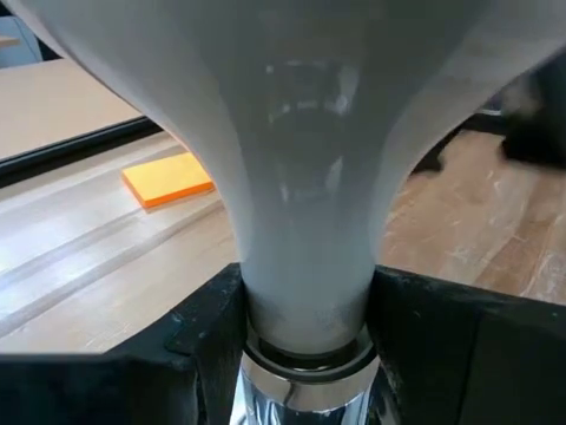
The camera's distance to the point at <505, 190> comes out to 30.9 centimeters.
Checking the point at <441, 294> against the point at <492, 269>, the farther from the camera turns out to be the point at <492, 269>.
Compared with the point at <452, 392>, the point at <284, 374> is farther from the lens by 2.4 centimeters.
The estimated depth of the point at <184, 57> from the camera is 5.2 centimeters.
Measured in 3D, the distance from the point at <284, 374> to the point at <492, 269> is 18.8 centimeters.
The point at <247, 170> is at a depth of 6.9 centimeters.
